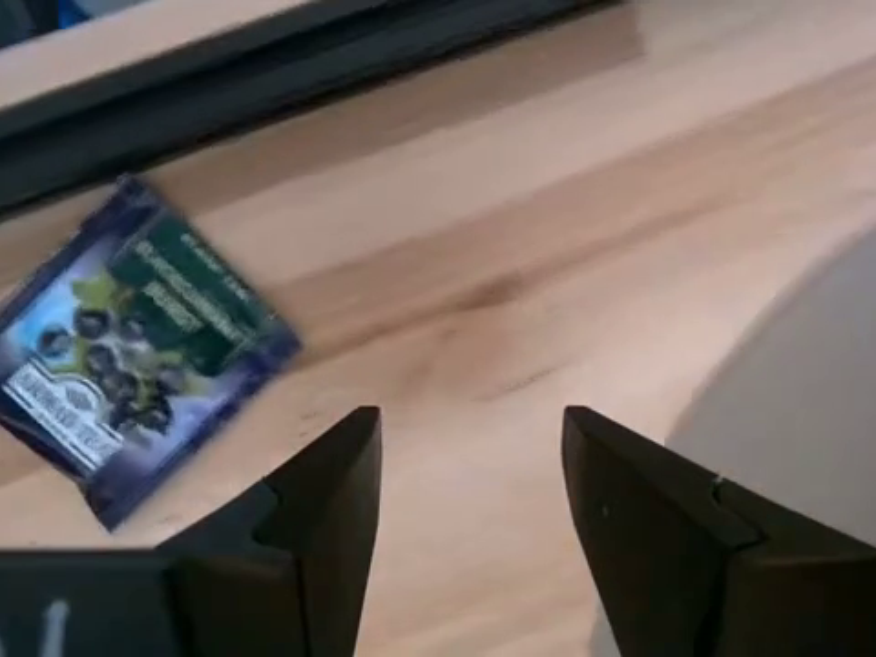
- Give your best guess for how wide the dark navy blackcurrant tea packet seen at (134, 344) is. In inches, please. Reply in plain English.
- For the dark navy blackcurrant tea packet seen at (134, 344), the width is 2.9 inches.
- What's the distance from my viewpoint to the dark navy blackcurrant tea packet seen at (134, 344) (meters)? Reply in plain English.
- Relative to the camera, the dark navy blackcurrant tea packet seen at (134, 344) sits at a depth of 0.161 meters.
